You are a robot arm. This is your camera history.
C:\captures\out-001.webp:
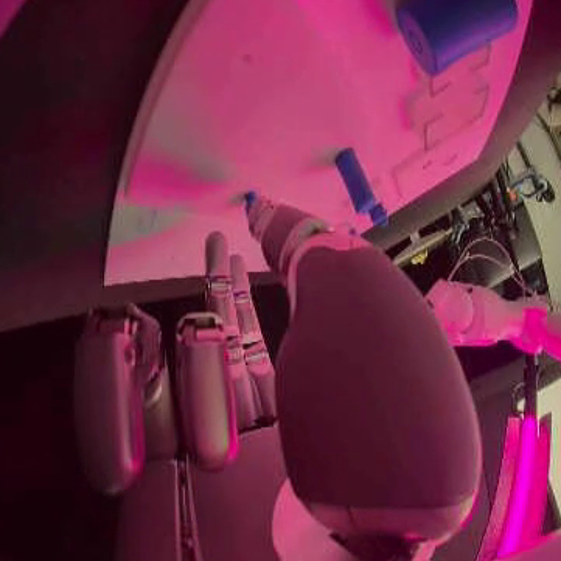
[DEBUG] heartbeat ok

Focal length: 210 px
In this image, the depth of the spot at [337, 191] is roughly 21.1 cm.
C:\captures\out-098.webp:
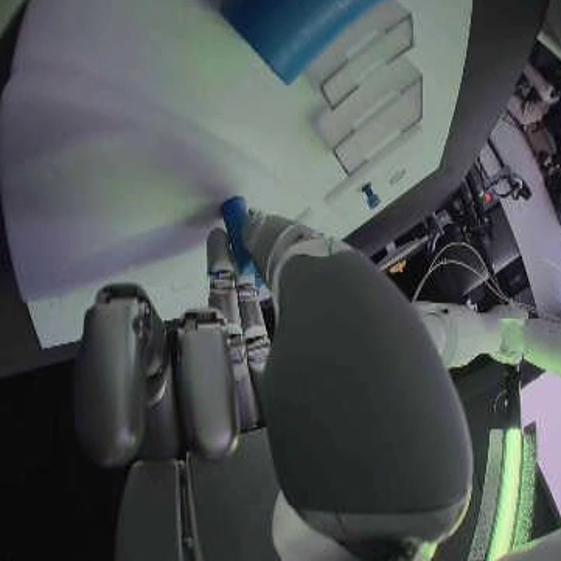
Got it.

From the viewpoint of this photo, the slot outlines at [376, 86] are 8.9 cm away.
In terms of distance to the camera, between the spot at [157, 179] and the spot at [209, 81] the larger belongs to the spot at [157, 179].
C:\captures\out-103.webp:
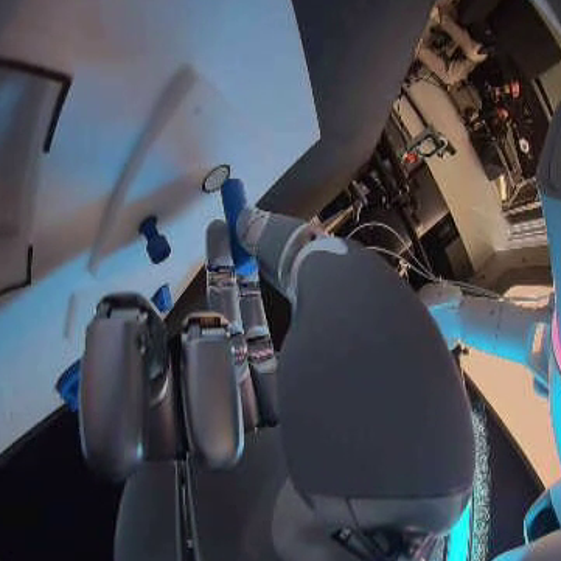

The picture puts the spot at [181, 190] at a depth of 11.8 cm.
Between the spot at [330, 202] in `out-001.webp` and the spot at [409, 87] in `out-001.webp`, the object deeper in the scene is the spot at [330, 202] in `out-001.webp`.
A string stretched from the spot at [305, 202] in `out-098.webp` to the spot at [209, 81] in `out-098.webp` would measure 13.2 cm.
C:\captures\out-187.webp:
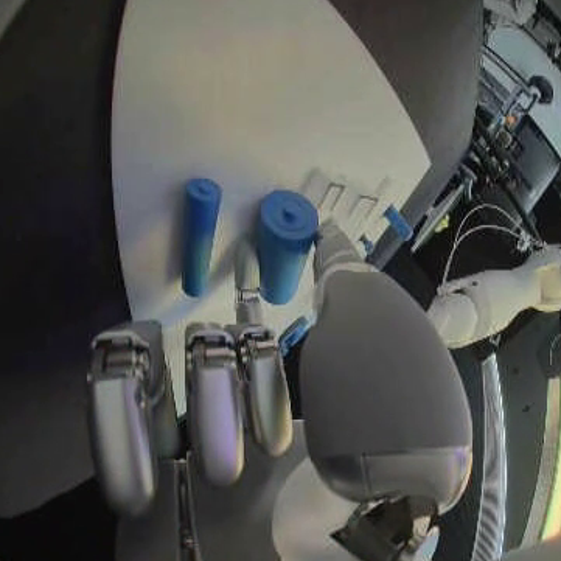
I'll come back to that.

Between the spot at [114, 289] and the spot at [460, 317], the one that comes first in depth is the spot at [114, 289].
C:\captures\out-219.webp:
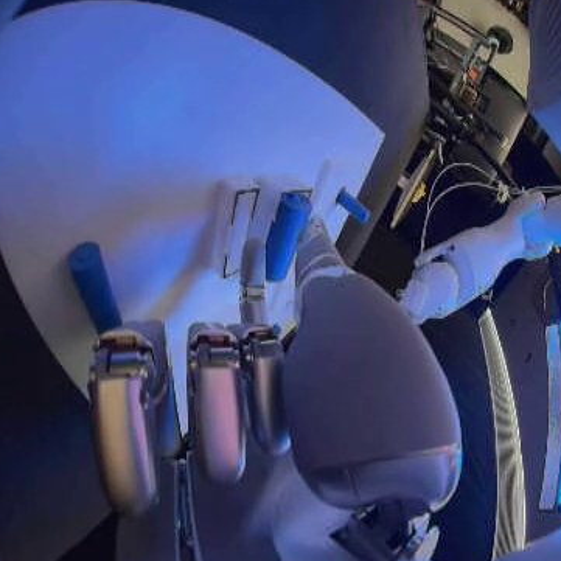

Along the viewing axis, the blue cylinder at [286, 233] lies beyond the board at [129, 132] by 8.3 cm.
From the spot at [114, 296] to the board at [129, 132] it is 6.6 cm.
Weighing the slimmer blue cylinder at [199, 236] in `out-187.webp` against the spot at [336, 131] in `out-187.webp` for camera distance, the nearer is the slimmer blue cylinder at [199, 236] in `out-187.webp`.
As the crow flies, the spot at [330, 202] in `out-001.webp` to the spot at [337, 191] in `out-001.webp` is 1.7 cm.
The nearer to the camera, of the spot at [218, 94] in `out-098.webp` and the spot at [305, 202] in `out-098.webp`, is the spot at [218, 94] in `out-098.webp`.
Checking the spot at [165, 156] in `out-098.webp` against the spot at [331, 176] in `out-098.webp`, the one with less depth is the spot at [165, 156] in `out-098.webp`.
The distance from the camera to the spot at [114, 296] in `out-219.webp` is 9.2 cm.
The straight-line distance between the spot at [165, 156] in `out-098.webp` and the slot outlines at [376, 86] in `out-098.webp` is 11.4 cm.
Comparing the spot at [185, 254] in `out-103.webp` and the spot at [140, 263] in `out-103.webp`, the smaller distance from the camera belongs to the spot at [140, 263] in `out-103.webp`.
